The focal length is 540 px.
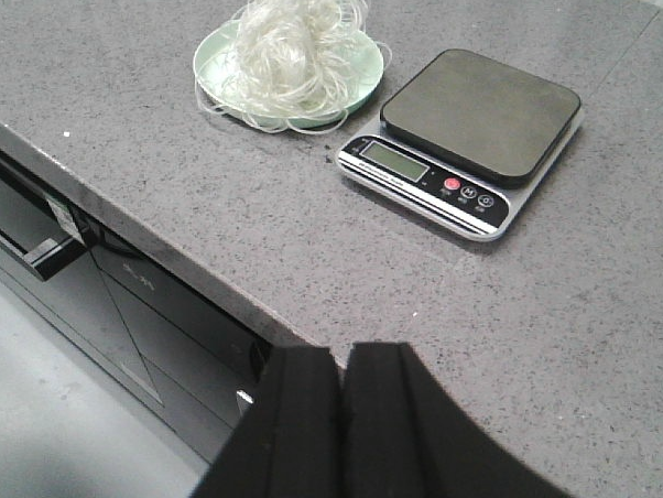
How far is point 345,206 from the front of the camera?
1.425 feet

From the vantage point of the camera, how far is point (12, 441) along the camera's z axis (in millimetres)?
1181

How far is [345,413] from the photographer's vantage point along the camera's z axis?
0.307ft

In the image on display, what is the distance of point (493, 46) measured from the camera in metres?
0.598

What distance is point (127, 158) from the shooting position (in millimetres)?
460

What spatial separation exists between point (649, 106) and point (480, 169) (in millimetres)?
243

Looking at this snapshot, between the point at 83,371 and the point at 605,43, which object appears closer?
the point at 605,43

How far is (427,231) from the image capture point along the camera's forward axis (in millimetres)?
421

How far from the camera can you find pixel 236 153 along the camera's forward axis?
0.469 m

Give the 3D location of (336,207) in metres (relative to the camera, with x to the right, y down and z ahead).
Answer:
(0.004, -0.033, 0.433)

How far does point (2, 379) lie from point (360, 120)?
117.7 centimetres

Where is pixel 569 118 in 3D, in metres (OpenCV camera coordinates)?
(0.201, -0.110, 0.459)

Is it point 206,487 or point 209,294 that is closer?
point 206,487

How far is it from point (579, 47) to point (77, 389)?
121.0 centimetres

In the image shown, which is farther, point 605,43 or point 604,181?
point 605,43

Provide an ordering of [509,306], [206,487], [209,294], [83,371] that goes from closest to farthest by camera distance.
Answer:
[206,487], [509,306], [209,294], [83,371]

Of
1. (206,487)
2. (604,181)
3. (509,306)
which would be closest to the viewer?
(206,487)

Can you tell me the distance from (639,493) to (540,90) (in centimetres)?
32.7

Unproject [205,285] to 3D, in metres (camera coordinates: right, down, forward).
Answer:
(-0.094, 0.028, 0.406)

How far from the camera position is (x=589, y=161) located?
1.579 feet

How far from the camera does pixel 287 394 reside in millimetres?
92

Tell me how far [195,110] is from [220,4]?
20.1 centimetres

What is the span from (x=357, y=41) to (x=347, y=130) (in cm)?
12.3
